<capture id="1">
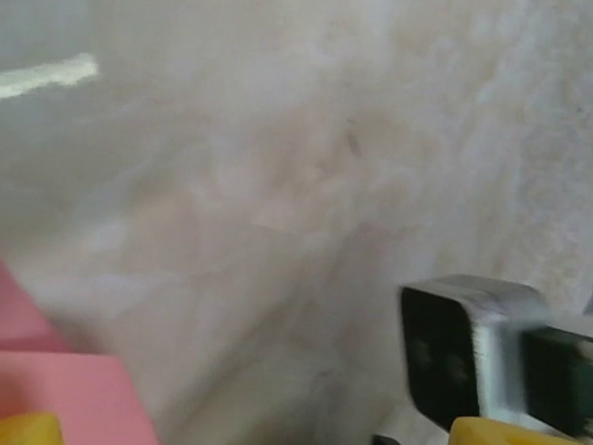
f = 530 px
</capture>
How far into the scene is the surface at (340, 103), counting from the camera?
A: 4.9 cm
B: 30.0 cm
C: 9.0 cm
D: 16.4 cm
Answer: D: 16.4 cm
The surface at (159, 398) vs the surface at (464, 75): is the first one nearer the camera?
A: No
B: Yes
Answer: B: Yes
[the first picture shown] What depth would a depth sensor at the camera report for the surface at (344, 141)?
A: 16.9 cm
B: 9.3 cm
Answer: A: 16.9 cm
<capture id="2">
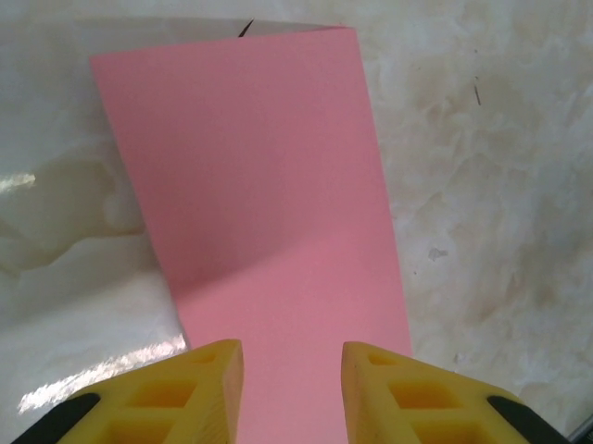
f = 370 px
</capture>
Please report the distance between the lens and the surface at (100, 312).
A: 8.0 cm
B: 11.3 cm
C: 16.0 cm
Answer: B: 11.3 cm
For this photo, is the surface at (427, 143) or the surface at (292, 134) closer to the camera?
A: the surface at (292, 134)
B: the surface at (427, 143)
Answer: A: the surface at (292, 134)
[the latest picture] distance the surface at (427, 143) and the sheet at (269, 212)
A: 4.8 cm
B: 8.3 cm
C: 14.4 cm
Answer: B: 8.3 cm
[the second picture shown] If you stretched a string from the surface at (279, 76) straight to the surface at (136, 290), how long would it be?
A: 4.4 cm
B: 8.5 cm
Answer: B: 8.5 cm
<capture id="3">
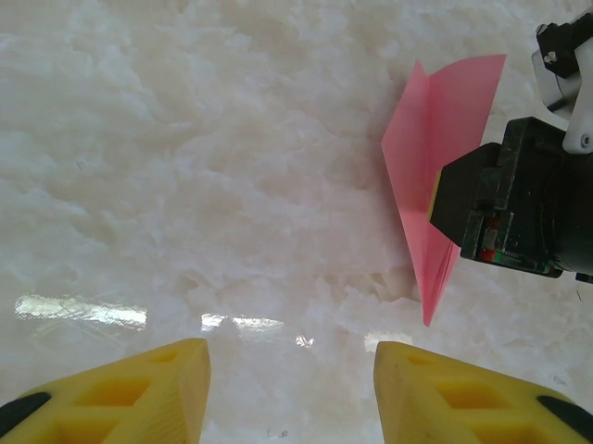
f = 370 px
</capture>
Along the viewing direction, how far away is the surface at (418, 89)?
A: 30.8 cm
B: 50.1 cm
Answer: A: 30.8 cm
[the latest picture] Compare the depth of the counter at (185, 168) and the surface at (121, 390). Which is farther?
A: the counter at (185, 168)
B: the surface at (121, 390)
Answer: A: the counter at (185, 168)
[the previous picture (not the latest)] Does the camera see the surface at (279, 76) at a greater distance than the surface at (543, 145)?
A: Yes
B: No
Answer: B: No
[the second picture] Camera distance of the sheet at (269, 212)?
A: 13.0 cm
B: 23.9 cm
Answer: A: 13.0 cm
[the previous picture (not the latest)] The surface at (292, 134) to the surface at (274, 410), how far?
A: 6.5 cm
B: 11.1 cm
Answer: B: 11.1 cm
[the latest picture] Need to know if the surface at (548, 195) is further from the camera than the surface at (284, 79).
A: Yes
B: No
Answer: B: No
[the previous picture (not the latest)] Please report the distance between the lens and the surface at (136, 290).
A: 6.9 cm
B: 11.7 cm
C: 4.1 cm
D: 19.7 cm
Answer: B: 11.7 cm
